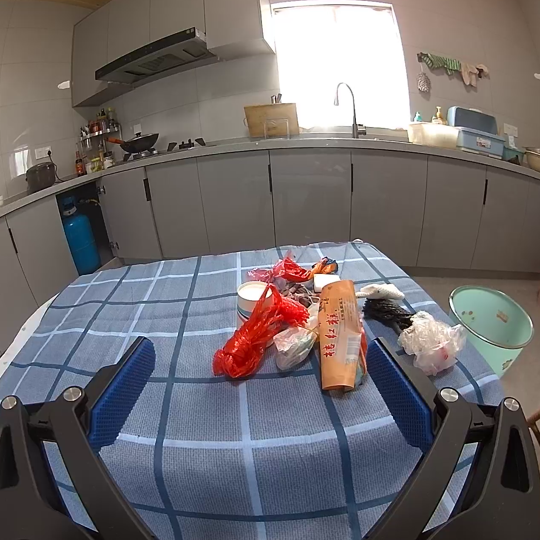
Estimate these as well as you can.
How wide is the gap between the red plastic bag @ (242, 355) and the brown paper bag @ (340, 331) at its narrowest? About 2 cm
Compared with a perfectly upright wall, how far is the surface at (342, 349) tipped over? About 77°
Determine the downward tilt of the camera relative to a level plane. About 28°
